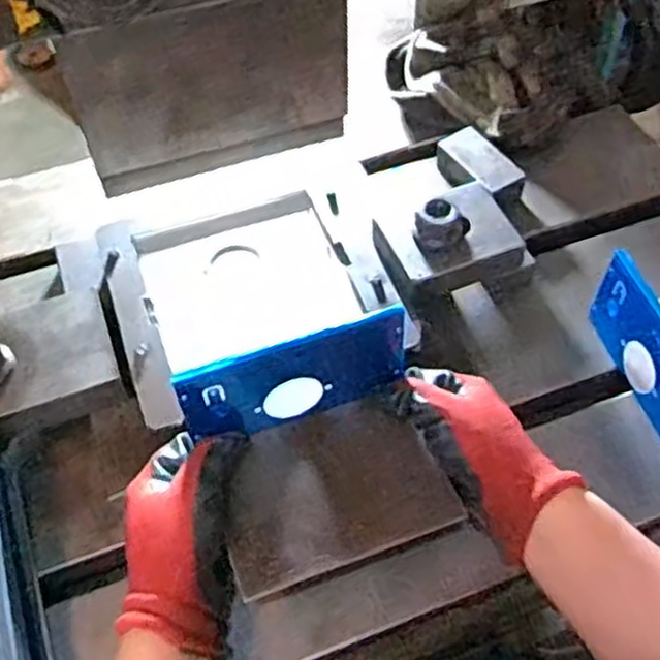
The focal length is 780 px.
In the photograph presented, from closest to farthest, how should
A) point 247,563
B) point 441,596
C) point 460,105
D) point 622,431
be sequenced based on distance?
point 247,563 < point 441,596 < point 622,431 < point 460,105

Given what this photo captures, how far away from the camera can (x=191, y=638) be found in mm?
428

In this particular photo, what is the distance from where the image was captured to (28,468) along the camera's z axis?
565 mm

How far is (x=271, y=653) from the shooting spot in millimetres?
491

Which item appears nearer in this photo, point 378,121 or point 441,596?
point 441,596

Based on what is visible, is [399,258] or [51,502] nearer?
[51,502]

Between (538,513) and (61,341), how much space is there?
13.75 inches

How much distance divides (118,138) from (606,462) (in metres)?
0.398

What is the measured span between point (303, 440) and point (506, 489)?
13.1cm

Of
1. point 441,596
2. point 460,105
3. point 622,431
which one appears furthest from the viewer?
point 460,105

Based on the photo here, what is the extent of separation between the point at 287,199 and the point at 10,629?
37.2 centimetres

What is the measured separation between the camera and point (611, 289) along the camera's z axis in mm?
592

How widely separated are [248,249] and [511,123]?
11.88 inches

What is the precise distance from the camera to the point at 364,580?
1.691 feet

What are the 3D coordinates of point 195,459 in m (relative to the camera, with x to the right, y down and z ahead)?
(-0.082, 0.079, 0.477)

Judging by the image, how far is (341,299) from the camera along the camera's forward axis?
1.910 feet

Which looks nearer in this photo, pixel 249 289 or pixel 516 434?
pixel 516 434

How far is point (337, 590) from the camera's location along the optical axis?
1.674ft

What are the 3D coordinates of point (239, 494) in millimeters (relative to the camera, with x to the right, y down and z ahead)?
(-56, 101, 480)

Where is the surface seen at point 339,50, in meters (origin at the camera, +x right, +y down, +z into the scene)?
(0.005, -0.160, 0.451)

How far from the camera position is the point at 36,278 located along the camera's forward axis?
2.300 ft

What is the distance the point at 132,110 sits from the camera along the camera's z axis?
436 mm

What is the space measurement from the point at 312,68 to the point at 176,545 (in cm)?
28.5
